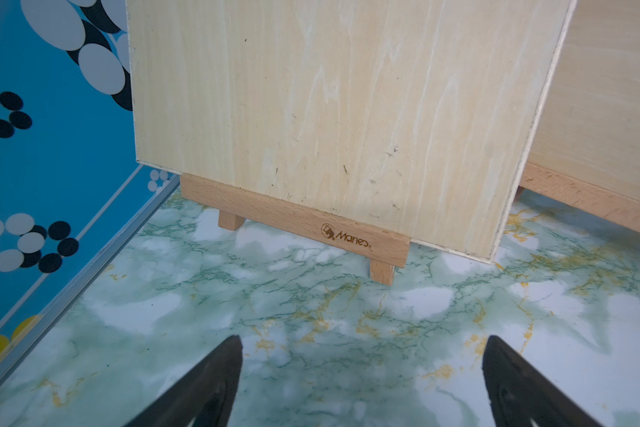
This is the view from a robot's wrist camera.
<question>Lateral shift needed to align the end effector with the printed logo at (327, 230)?</question>
<answer>Left 2.1 cm</answer>
<question>Give the lateral move that would center the gripper on the easel leg at (386, 278).</question>
<answer>Right 2.4 cm</answer>
<question>What is the depth gap between the gripper fingertips and the easel leg at (386, 278), along the approach direction only?</question>
<answer>9.4 cm</answer>
<question>Forward gap along the gripper's axis between gripper tips and the printed logo at (327, 230)?</question>
<answer>9.0 cm</answer>
